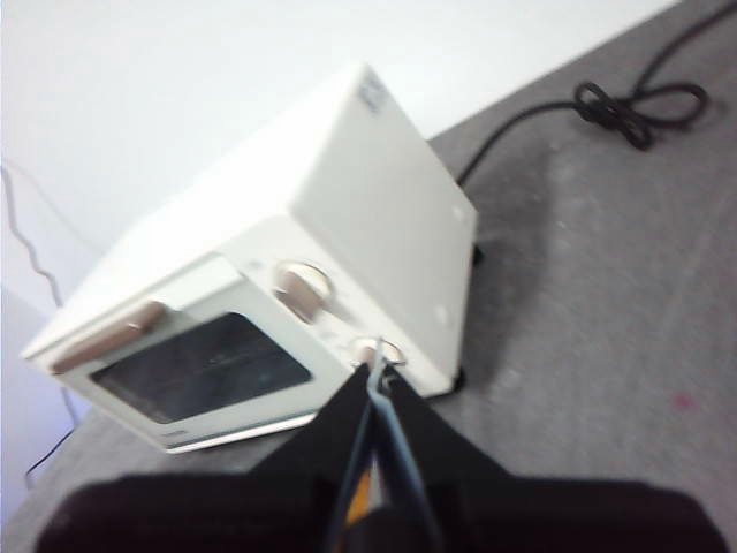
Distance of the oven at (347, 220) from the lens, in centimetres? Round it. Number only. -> 33
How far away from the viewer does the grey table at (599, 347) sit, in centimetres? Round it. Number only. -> 35
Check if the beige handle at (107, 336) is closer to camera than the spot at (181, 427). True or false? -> True
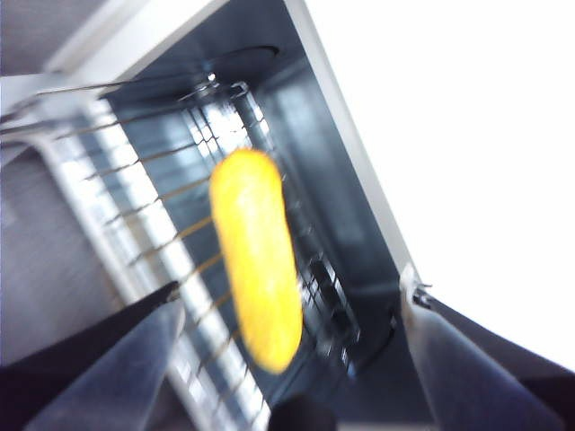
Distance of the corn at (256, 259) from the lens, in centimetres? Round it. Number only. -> 24
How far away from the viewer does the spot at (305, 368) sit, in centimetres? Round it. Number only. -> 35
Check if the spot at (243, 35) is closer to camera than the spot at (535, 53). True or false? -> False
